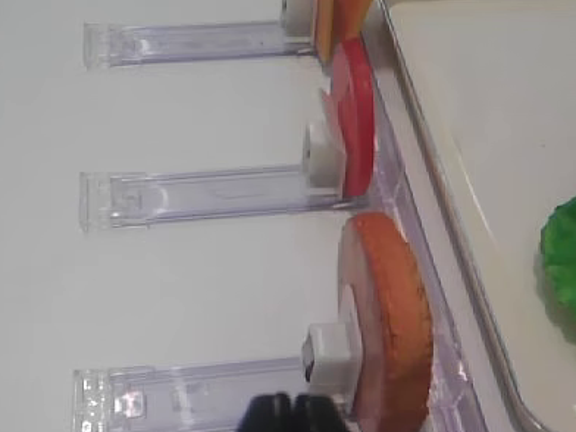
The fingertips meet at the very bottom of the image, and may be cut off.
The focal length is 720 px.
(1) Are the gripper and the white tray at (478, 100) aligned to within 2 inches? Return a boolean.
Solution: false
(2) The white tray at (478, 100) — depth?
Solution: 17 inches
